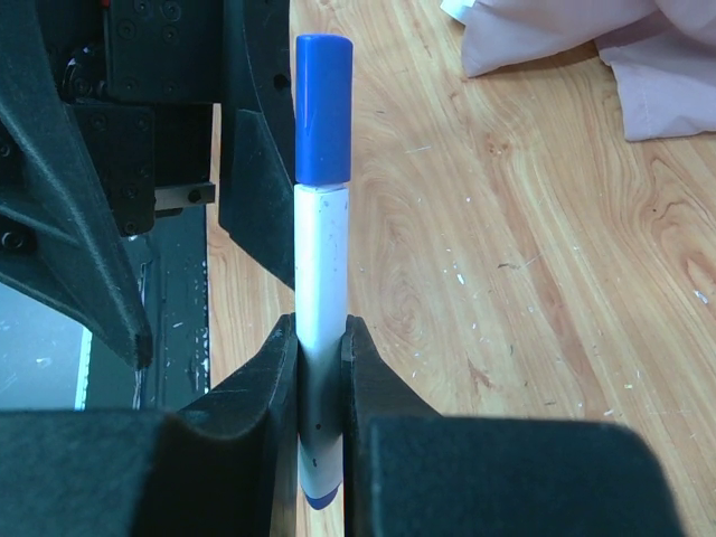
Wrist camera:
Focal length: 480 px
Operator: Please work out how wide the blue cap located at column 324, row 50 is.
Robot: 1.1 cm
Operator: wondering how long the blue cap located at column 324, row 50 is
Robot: 3.0 cm
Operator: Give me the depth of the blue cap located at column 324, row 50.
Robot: 9.5 cm
